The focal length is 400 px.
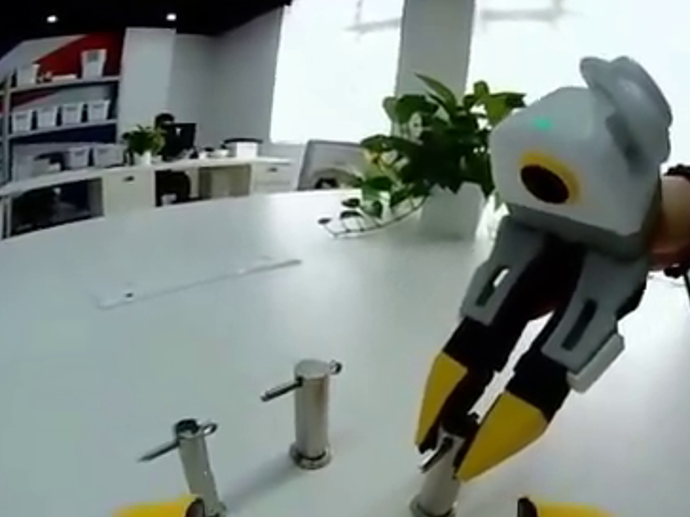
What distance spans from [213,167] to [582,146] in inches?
147.47

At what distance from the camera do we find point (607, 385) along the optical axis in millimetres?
325

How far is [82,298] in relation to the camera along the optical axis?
16.65 inches

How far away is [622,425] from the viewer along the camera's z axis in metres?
0.263

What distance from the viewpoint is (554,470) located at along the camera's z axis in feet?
0.713

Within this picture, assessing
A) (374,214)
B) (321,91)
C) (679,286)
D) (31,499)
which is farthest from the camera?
(321,91)

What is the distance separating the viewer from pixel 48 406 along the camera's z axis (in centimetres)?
23.2

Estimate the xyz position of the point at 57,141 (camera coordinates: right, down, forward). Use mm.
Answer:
(-3376, -1568, 3772)

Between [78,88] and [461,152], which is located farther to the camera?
[78,88]

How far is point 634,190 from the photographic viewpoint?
130 mm

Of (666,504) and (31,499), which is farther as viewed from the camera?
(666,504)

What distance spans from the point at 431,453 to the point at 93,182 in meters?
3.188

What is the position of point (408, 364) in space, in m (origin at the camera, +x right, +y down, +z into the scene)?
(0.056, 0.093, 0.342)

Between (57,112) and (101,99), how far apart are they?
0.584 meters

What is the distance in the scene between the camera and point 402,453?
0.764 feet

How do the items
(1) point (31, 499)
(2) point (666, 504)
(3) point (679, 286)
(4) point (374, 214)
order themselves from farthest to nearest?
1. (3) point (679, 286)
2. (4) point (374, 214)
3. (2) point (666, 504)
4. (1) point (31, 499)

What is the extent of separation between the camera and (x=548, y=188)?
15.1cm

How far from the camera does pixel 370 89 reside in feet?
10.765

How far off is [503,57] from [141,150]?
2774 mm

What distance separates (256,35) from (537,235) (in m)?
5.108

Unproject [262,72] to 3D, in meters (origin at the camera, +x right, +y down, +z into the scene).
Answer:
(-0.949, -2.207, 4.303)

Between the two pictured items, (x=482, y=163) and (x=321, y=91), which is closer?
(x=482, y=163)

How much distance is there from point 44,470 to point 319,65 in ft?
13.407
